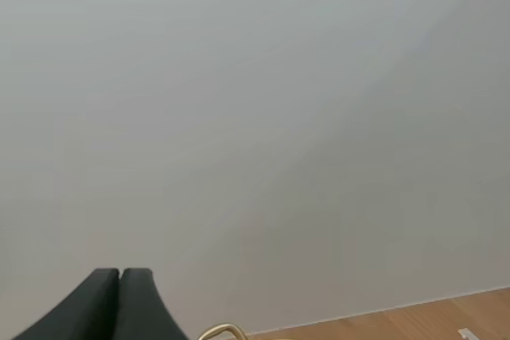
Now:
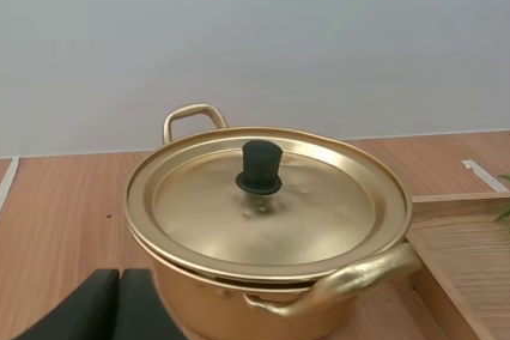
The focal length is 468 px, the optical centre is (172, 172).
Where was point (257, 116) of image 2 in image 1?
[273, 307]
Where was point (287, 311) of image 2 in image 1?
out of view
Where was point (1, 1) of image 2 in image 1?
[56, 247]
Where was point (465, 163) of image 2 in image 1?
[461, 332]
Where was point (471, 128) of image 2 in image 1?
[463, 292]
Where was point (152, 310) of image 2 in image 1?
on the gripper
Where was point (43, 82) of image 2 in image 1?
hidden
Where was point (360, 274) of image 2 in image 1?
out of view
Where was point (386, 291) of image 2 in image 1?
out of view
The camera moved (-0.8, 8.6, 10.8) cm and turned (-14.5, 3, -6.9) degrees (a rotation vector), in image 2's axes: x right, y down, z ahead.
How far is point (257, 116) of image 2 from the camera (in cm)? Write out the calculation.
Same point in image 1: (273, 307)
Lens distortion: small
With the camera's turn undone = (273, 307) rotated by (14.5, -3, 6.9) degrees = (235, 194)
Parallax in y = 194 − 116 = 78 px
Pixels from centre = 194 − 172 = 22 px
Depth = (focal length × move down − pixels from centre × move ahead) ÷ parallax = (468 × 8.6 − 22 × 10.8) ÷ 78 = (4024.8 − 237.6) ÷ 78 = 3787.2 ÷ 78 = 48.6 cm
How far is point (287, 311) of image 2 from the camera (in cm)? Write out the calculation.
Same point in image 1: out of view, so can't triangulate
Depth ≈ 21.9 cm
